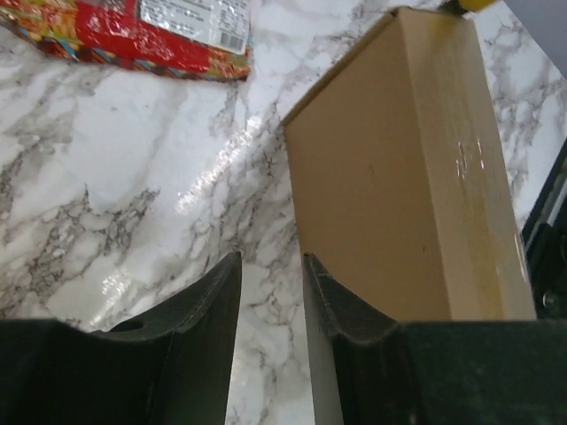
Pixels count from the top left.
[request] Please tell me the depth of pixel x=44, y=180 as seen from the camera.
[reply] 27.9 cm.
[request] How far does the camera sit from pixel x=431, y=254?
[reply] 18.7 cm.
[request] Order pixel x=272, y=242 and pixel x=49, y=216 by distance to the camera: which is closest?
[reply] Pixel x=49, y=216.
